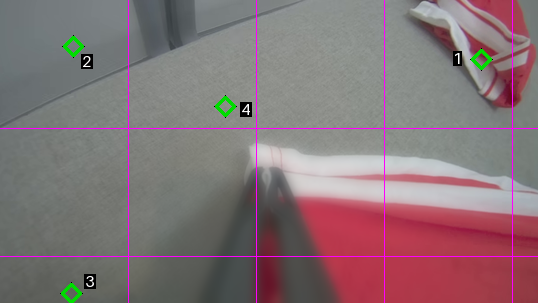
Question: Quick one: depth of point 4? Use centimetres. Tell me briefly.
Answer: Estimated at 14.0 cm.

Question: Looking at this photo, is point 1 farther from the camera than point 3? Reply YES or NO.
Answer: YES

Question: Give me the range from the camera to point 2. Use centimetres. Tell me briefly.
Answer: Looks like 31.8 cm.

